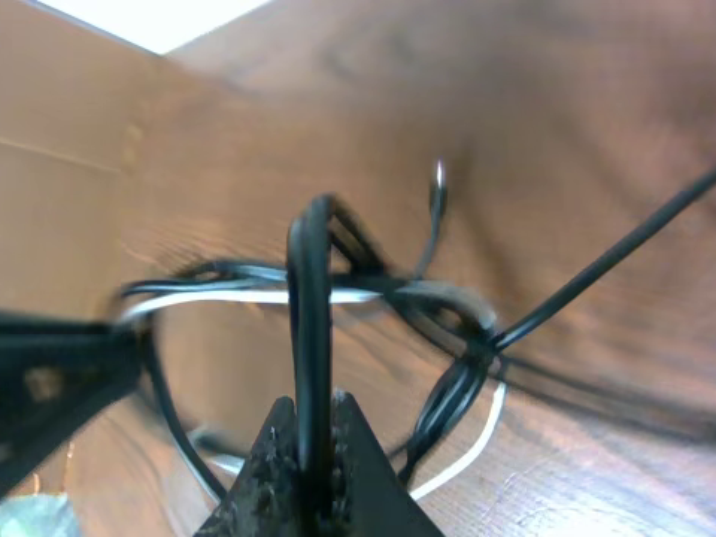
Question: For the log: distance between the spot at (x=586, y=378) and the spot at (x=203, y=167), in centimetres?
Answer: Close to 50.3 centimetres.

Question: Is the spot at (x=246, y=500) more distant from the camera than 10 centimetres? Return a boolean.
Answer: false

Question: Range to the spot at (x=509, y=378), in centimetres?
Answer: About 28.0 centimetres.

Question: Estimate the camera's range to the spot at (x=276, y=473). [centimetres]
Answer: About 6.9 centimetres.

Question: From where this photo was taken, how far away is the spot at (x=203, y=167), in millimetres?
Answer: The camera is 603 millimetres from the spot at (x=203, y=167).

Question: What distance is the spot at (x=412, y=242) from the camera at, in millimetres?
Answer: I'd estimate 344 millimetres.

